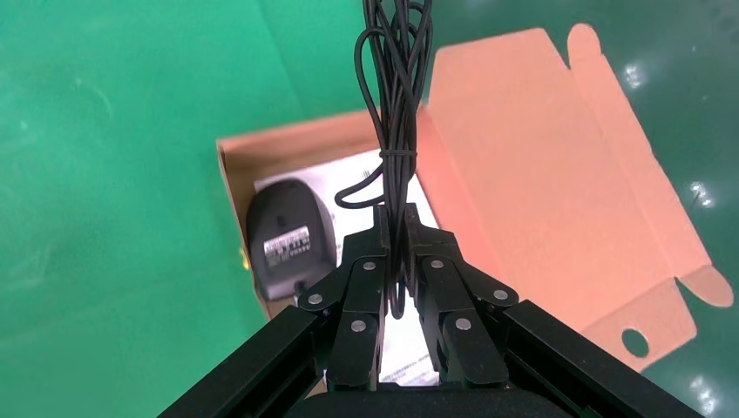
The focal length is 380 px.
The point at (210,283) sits 29.2 centimeters from the camera.
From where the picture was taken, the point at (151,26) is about 33.2 centimeters away.
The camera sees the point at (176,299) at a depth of 28.1 centimeters.
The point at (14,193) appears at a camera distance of 26.4 centimeters.
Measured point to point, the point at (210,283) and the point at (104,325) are 7.2 centimeters apart.
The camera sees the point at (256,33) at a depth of 36.0 centimeters.
